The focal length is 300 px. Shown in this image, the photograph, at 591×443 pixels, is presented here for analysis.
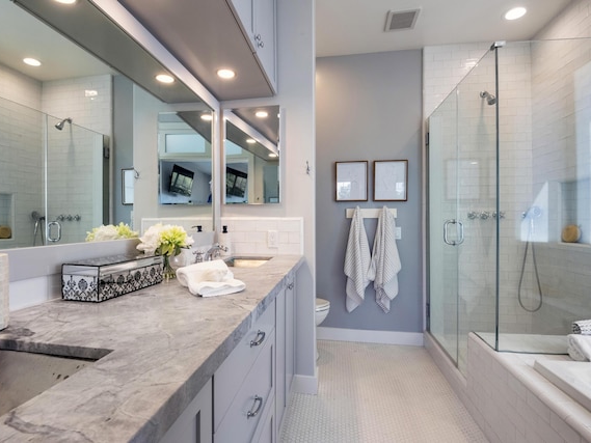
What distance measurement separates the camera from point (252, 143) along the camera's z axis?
2.08 meters

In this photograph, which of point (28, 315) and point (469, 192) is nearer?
point (28, 315)

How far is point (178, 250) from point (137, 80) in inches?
29.1

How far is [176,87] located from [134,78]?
0.31 m

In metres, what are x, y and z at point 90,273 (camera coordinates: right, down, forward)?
(-0.60, 0.15, 0.87)

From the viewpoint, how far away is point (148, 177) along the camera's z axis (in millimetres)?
1340

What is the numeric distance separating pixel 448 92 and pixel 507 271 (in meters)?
1.66

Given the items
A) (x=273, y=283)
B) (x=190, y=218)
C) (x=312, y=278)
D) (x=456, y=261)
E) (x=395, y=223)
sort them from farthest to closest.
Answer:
(x=395, y=223) > (x=456, y=261) > (x=312, y=278) > (x=190, y=218) > (x=273, y=283)

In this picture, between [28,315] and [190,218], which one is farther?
[190,218]

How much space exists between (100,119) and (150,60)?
1.41 feet

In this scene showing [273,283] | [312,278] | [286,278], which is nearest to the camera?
[273,283]

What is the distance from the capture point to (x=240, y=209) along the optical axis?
83.6 inches

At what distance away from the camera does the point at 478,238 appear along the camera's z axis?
217cm

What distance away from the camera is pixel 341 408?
1.88 m

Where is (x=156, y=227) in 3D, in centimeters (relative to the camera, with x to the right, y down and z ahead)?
(-58, 3, 125)

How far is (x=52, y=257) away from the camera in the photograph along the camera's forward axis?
88 centimetres

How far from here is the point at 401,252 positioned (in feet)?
9.54

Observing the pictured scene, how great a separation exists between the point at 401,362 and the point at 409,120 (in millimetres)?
2140

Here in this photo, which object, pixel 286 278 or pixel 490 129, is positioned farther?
pixel 490 129

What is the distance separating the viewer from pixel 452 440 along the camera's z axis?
1.64 meters

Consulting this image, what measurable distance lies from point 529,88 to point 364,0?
1.49 m

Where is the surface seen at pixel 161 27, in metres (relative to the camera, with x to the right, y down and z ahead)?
(-0.56, -0.81, 1.25)

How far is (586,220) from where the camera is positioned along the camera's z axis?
2080 mm
